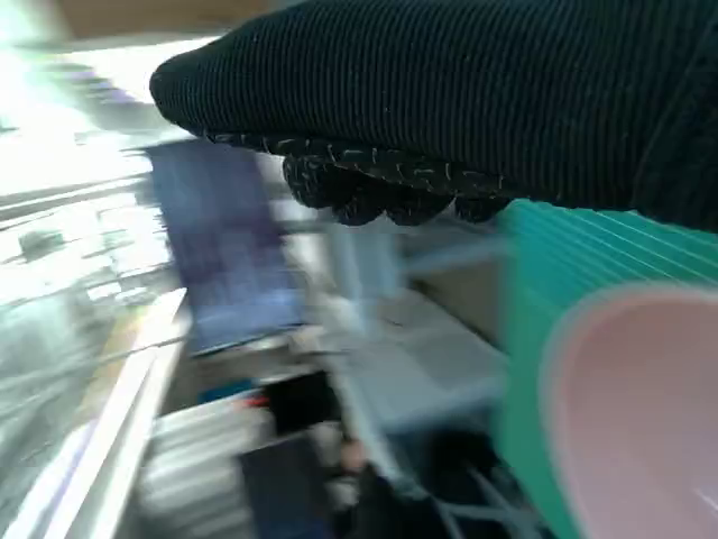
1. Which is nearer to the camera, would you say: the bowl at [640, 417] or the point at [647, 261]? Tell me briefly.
Looks like the bowl at [640, 417].
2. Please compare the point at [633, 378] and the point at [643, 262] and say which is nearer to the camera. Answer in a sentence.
The point at [633, 378] is closest.
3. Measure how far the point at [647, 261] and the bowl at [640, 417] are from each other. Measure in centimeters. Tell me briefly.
Approximately 12 cm.
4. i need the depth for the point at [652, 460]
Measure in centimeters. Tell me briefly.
Close to 25 cm.
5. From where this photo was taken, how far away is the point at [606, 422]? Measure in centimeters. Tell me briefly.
25 cm from the camera.
